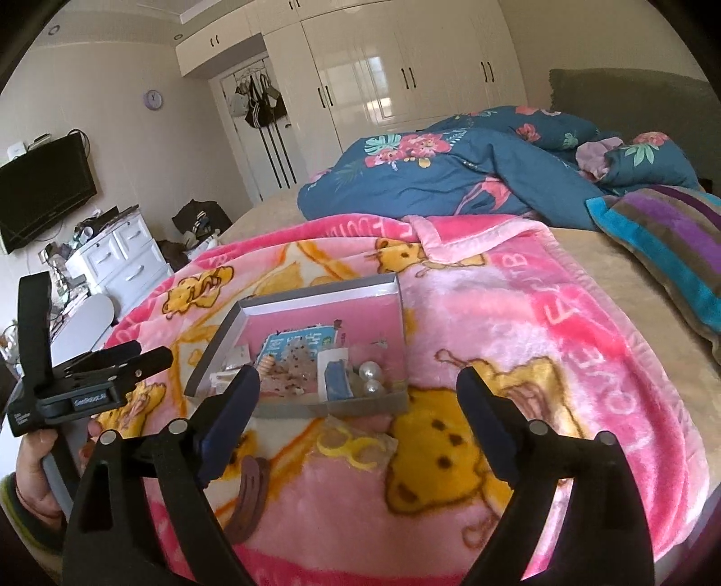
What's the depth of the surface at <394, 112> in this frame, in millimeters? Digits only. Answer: 2166
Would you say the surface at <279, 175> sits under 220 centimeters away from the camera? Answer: no
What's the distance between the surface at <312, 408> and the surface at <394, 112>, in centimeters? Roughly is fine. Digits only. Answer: 266
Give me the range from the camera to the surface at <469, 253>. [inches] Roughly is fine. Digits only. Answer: 19
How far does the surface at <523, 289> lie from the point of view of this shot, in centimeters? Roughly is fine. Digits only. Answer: 34
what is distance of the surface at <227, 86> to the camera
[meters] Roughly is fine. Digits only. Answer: 2.38
